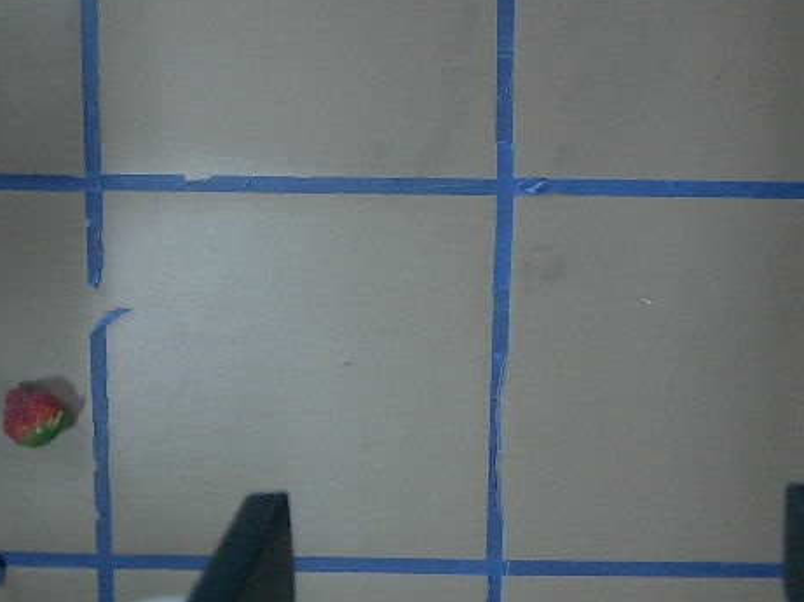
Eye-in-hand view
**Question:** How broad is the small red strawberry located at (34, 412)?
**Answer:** about 3.4 centimetres

